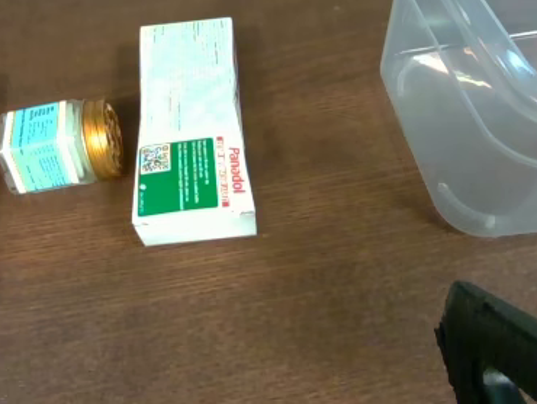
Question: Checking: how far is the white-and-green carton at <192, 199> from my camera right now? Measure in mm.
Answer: Roughly 198 mm

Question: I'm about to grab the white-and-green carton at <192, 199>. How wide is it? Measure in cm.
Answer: Roughly 4.7 cm

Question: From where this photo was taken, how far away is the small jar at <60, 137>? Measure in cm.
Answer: Roughly 21.2 cm

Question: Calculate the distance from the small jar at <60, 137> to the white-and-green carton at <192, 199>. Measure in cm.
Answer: Roughly 6.7 cm

